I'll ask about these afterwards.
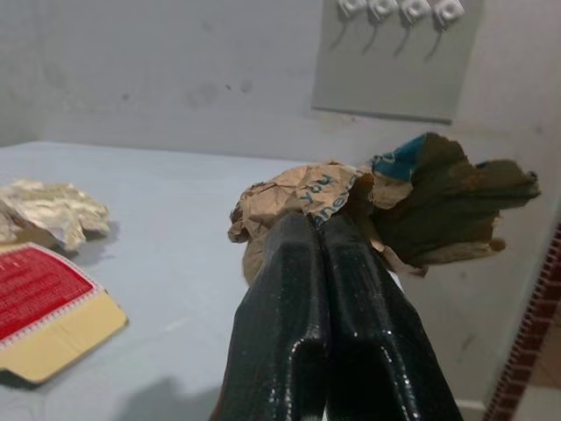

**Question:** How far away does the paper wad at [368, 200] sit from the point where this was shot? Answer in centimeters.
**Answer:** 11

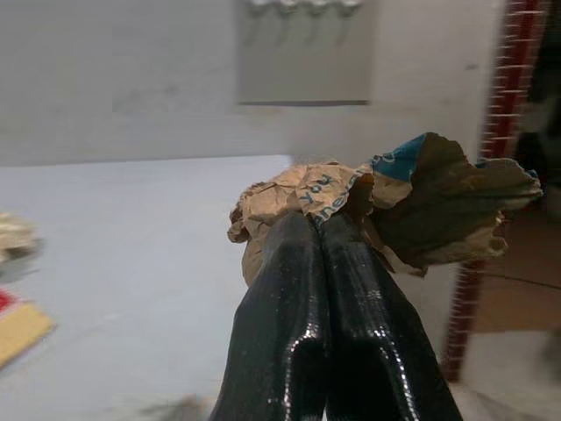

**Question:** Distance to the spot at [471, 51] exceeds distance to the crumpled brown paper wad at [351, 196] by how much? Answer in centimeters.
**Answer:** 72

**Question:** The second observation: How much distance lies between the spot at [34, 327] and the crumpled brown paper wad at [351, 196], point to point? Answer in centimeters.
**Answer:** 28

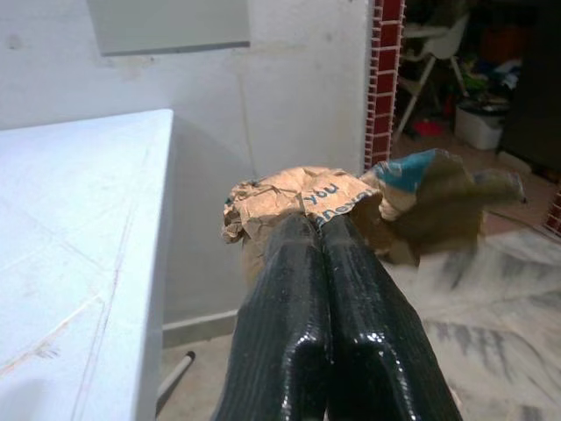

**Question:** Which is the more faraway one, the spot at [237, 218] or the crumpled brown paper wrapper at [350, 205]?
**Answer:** spot at [237, 218]

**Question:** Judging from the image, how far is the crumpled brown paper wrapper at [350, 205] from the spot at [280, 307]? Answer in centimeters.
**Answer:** 5

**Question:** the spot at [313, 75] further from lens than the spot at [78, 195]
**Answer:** Yes

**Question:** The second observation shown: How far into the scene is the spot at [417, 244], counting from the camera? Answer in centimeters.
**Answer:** 12

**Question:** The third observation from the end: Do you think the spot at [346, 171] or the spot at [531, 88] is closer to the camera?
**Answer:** spot at [346, 171]

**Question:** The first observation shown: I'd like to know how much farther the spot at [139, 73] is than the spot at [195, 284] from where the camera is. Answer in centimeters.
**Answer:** 52

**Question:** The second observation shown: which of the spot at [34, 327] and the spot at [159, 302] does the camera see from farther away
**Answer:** spot at [159, 302]

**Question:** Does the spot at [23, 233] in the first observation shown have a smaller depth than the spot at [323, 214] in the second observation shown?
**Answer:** No

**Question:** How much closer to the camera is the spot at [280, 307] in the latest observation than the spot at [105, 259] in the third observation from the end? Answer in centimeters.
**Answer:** 29

